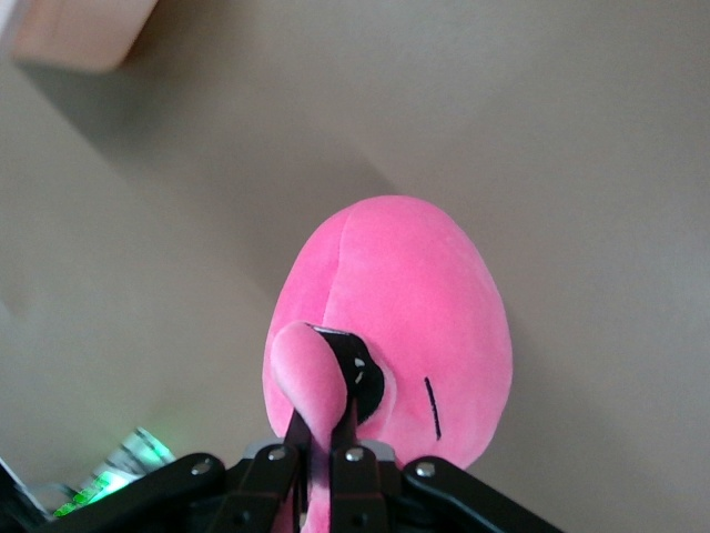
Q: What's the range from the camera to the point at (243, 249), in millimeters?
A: 455 mm
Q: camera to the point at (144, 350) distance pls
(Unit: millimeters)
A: 522 mm
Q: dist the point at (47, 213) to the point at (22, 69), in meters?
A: 0.165 m
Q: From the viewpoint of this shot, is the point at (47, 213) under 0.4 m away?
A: No
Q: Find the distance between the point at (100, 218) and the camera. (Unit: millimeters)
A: 501 mm
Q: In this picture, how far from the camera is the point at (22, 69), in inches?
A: 19.3 in
